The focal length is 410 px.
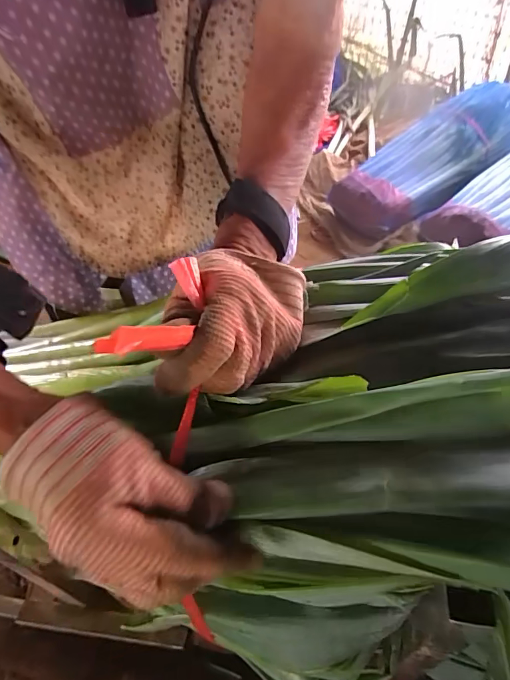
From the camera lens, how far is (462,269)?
0.883 ft

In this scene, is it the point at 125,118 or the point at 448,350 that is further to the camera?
the point at 125,118

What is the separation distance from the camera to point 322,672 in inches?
9.67

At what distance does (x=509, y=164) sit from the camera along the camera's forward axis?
3.835 ft

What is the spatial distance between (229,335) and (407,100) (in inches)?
78.30

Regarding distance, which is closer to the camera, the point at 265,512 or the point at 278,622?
the point at 265,512

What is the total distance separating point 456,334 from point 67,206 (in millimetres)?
418

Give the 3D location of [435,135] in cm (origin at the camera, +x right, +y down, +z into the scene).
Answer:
(54.2, -60.0, 126.0)

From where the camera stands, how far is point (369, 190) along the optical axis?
123.2 centimetres

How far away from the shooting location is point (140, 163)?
47.5 centimetres

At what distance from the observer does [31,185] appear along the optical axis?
45.1cm

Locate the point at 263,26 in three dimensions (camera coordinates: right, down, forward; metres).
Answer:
(0.009, -0.232, 0.337)

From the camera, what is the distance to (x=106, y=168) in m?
0.455

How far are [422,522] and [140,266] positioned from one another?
46.6 centimetres

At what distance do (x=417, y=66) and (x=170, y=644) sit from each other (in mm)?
2100

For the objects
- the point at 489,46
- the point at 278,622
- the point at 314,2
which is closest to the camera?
the point at 278,622

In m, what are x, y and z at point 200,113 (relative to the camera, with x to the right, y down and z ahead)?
(-0.051, -0.218, 0.433)

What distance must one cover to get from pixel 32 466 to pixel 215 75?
0.379 meters

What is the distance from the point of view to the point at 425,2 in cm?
164.7

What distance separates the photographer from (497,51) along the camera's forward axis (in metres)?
1.538

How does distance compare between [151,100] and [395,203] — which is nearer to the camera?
[151,100]

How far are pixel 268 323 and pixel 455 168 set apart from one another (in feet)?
4.161

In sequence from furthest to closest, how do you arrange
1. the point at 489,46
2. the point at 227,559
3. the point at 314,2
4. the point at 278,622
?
the point at 489,46 > the point at 314,2 > the point at 278,622 > the point at 227,559
